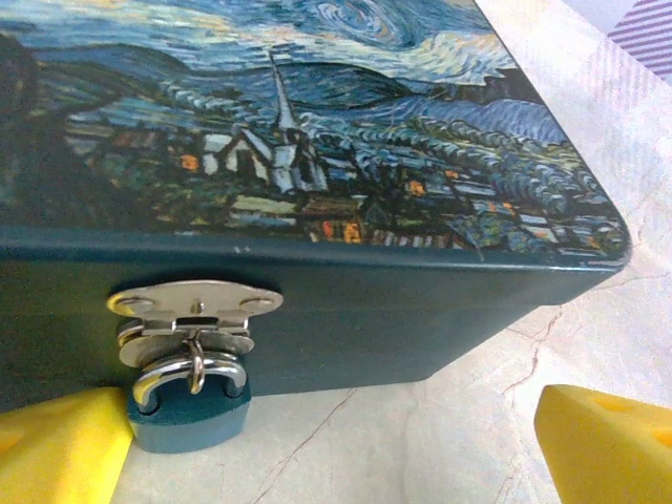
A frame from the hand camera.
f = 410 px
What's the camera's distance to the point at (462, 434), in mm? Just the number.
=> 129
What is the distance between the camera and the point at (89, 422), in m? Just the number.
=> 0.079
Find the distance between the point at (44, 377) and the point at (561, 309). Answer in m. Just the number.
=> 0.184
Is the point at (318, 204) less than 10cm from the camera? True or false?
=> true
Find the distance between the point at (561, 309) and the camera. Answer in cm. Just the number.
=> 17.7
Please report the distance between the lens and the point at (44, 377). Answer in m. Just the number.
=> 0.079
